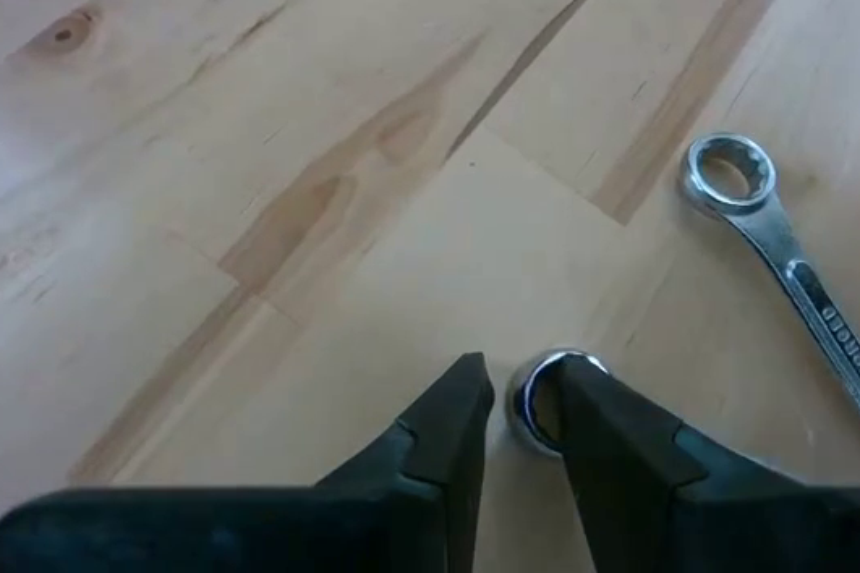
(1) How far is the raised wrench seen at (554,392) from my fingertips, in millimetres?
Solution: 8
